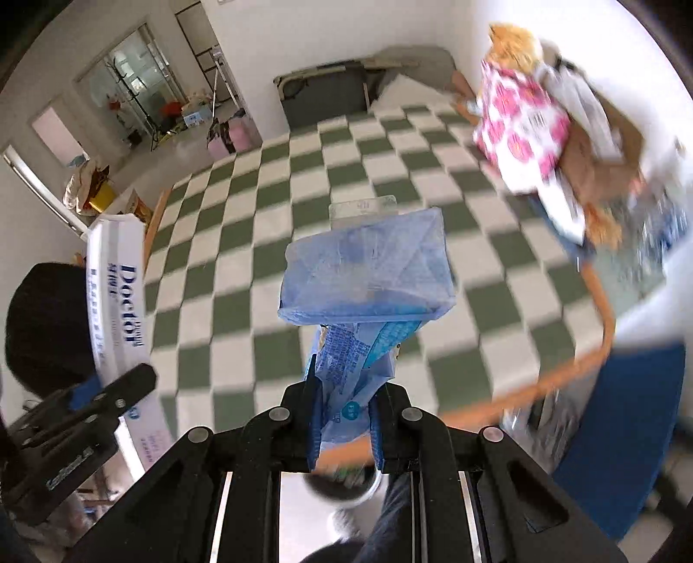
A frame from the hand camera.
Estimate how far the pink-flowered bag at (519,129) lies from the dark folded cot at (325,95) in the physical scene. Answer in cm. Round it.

Estimated: 98 centimetres.

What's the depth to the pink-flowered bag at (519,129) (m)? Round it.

I'd say 0.31 metres.

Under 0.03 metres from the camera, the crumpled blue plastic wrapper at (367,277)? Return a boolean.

false

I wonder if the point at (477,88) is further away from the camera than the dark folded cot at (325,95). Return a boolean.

false

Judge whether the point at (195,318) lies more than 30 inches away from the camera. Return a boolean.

false

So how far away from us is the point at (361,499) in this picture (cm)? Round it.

Estimated at 60 centimetres.

